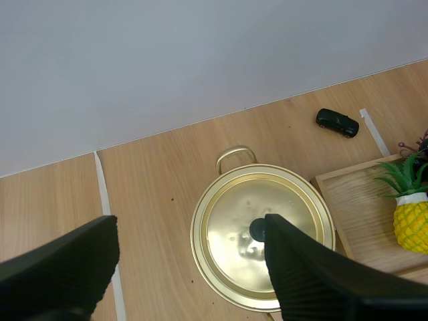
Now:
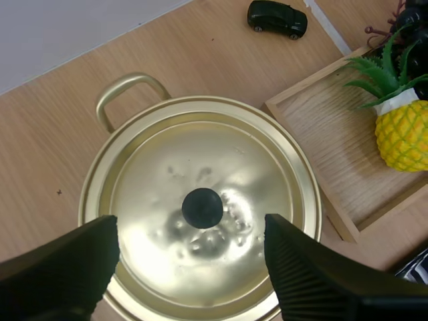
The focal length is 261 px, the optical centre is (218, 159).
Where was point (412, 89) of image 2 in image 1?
[423, 193]
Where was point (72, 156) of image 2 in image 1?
[185, 179]
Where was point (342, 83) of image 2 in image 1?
[375, 175]
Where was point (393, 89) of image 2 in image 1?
[408, 189]
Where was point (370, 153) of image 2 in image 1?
[388, 231]
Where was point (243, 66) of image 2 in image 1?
[306, 148]
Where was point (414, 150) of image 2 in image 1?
[415, 236]
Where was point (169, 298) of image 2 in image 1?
[228, 277]
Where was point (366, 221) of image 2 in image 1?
hidden
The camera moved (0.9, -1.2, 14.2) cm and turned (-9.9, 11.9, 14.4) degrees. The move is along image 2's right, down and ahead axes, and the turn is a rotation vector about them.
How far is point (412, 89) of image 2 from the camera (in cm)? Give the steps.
Same point in image 1: (423, 193)
Lens distortion: small
Corrected for the turn = (423, 193) rotated by (9.9, -11.9, -14.4) degrees = (345, 107)
Disparity in x = 345 - 412 = -67 px
Pixels from centre = 345 - 218 = 127 px
Depth = (focal length * move right - pixels from centre * move ahead) / disparity = (261 * 0.9 - 127 * 14.2) / (-67) = (234.9 - 1803.4) / (-67) = -1568.5 / (-67) = 23.4 cm
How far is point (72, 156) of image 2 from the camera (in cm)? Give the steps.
Same point in image 1: (185, 179)
Lens distortion: small
Corrected for the turn = (185, 179) rotated by (9.9, -11.9, -14.4) degrees = (129, 149)
Disparity in x = 129 - 72 = 57 px
Pixels from centre = 129 - 218 = -89 px
Depth = (focal length * move right - pixels from centre * move ahead) / disparity = (261 * 0.9 - (-89) * 14.2) / 57 = (234.9 - (-1263.8)) / 57 = 1498.7 / 57 = 26.3 cm
